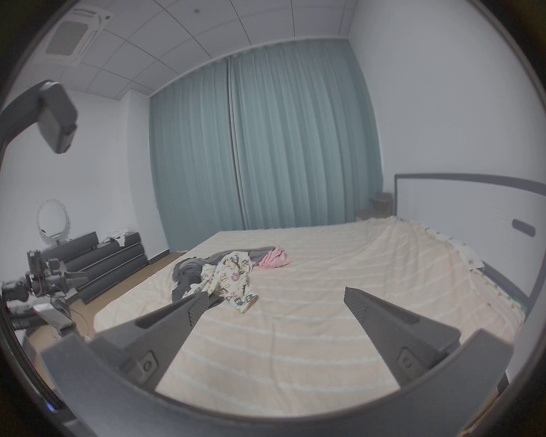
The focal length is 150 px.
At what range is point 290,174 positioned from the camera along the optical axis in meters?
1.645

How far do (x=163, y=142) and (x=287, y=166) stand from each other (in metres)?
2.002

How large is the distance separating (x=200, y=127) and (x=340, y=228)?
2.109 metres

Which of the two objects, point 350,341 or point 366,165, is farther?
point 366,165

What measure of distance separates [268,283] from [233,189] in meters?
1.391

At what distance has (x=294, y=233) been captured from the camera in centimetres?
132.9

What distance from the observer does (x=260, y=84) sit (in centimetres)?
143.6

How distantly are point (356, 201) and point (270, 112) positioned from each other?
4.848ft

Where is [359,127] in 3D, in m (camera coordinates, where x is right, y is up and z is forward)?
(1.005, 1.061, 1.394)

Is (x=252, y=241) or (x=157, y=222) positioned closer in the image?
(x=252, y=241)

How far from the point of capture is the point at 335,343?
1.030 feet

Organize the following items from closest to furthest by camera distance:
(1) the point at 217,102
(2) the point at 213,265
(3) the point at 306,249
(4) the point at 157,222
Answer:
(2) the point at 213,265, (3) the point at 306,249, (1) the point at 217,102, (4) the point at 157,222

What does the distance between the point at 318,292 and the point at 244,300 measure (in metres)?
0.309

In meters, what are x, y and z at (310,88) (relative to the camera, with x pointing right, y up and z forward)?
(0.442, 1.540, 1.360)

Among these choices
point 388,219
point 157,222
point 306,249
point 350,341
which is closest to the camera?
point 350,341

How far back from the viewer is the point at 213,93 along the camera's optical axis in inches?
60.58

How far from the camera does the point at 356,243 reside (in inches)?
36.07

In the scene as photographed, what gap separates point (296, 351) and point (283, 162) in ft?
5.415

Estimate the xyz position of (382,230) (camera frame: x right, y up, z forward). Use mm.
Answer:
(748, -81, 864)

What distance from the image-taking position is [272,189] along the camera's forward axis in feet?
5.637

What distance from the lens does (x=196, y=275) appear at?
66.1 centimetres

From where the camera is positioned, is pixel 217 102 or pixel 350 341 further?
pixel 217 102

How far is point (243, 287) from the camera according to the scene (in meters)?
0.610
